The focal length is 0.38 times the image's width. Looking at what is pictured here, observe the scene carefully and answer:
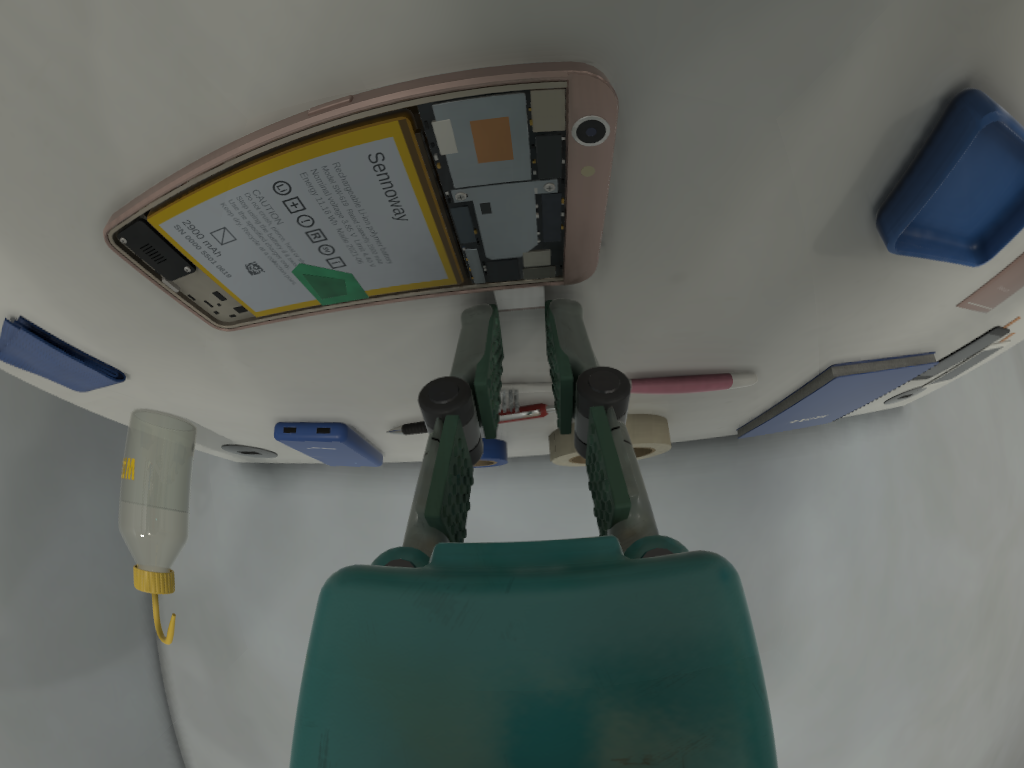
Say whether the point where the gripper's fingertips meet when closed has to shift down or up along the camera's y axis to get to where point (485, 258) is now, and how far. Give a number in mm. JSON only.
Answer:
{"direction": "up", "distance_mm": 26}

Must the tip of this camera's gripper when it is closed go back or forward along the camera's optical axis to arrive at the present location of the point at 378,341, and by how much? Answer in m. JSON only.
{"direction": "forward", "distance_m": 0.031}

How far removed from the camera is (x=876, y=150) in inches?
2.43

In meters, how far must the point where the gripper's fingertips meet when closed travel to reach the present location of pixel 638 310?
0.05

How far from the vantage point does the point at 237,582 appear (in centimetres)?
43.4

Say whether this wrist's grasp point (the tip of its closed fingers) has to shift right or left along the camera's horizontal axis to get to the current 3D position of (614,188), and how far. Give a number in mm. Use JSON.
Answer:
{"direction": "right", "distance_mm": 23}

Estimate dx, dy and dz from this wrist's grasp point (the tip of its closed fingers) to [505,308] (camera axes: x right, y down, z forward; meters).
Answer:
(-0.007, -0.016, 0.003)

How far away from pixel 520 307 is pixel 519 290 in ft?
0.04

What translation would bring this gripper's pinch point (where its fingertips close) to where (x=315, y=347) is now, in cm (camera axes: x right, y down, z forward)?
(-9.6, -0.6, 3.1)

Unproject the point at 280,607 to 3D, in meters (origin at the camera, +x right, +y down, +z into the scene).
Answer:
(-0.326, 0.314, 0.420)

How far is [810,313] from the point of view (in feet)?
0.50

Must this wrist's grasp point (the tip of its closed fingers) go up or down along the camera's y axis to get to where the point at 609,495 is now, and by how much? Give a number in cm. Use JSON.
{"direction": "down", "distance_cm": 3.5}

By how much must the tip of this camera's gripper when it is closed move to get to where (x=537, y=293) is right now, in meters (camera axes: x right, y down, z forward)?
(0.004, -0.020, -0.005)

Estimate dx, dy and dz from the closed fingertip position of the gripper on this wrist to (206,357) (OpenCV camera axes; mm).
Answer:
(-168, -3, 29)

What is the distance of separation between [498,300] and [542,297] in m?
0.01

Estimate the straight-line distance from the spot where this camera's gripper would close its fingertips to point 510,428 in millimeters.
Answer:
199

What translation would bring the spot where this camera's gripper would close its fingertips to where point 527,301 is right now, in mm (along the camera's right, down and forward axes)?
(1, -18, -1)

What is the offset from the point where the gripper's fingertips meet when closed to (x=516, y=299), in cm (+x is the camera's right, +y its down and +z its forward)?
(-0.3, -1.8, -0.2)

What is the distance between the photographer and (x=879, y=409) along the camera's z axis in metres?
0.42
